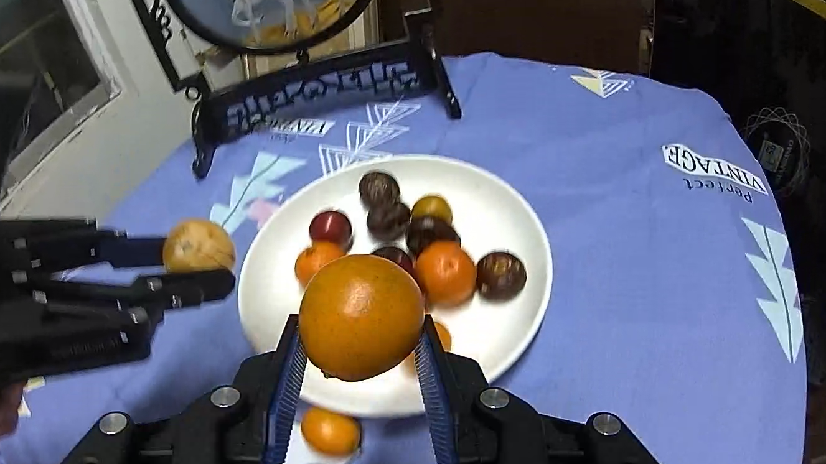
- Which of the orange @ (360, 320) or the dark purple fruit @ (499, 270) could the wrist camera touch with a longer straight move?
= the dark purple fruit
- If a tool sweeps the dark purple fruit @ (499, 270) leftward in the camera image, does the dark purple fruit @ (499, 270) get closer to the orange @ (360, 320)?
= yes
- Which direction, right or left in the image, do you nudge the orange @ (360, 320) to move it farther from the dark purple fruit @ (499, 270)?
= left
